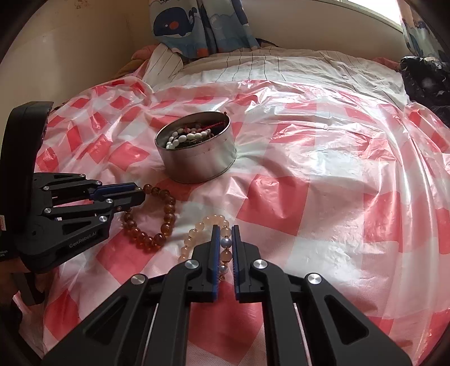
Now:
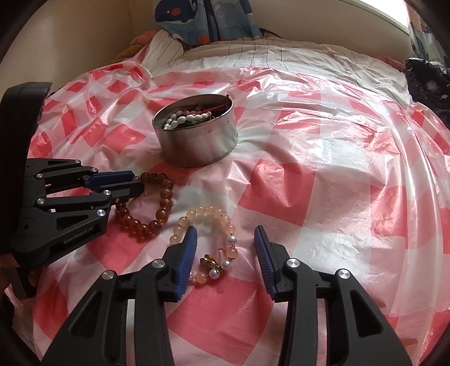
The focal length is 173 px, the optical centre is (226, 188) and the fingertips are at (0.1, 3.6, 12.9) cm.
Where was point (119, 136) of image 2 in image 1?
[124, 153]
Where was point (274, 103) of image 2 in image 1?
[271, 117]
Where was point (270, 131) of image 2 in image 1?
[267, 145]
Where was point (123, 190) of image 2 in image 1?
[125, 199]
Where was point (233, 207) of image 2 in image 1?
[232, 220]
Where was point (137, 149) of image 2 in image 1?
[141, 167]
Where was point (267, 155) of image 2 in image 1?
[264, 170]
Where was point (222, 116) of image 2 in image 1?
[220, 135]
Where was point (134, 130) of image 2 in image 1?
[138, 147]
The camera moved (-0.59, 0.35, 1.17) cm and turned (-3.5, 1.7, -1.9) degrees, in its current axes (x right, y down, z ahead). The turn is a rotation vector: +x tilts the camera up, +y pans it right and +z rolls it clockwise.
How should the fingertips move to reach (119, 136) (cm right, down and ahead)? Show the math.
Same point in image 1: (124, 153)
Lens distortion: too large to triangulate
Depth by eye ~ 20.4 cm
Right of the camera ~ -15.1 cm
Down from the camera ~ -7.5 cm
Offset = (right, down, depth) - fingertips = (-15.1, -7.5, 20.4) - (0.1, 3.6, 12.9) = (-15.2, -11.1, 7.5) cm
If I closed now, would that point be between the fingertips? no
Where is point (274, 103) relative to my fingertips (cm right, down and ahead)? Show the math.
Same point in image 1: (271, 117)
Lens distortion: too large to triangulate
Depth by eye ~ 23.0 cm
Right of the camera ~ 7.2 cm
Down from the camera ~ -12.7 cm
Offset = (right, down, depth) - fingertips = (7.2, -12.7, 23.0) - (0.1, 3.6, 12.9) = (7.1, -16.3, 10.1) cm
If I closed now, would that point be between the fingertips? no
